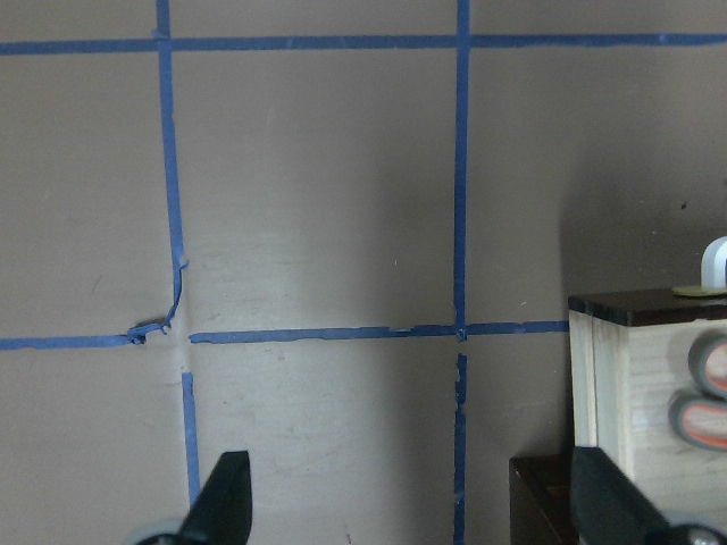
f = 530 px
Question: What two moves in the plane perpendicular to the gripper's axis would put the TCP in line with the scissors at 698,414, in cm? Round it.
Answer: It's 21 centimetres right and 6 centimetres down.

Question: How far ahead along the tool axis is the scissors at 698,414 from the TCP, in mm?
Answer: 196 millimetres in the pointing direction.

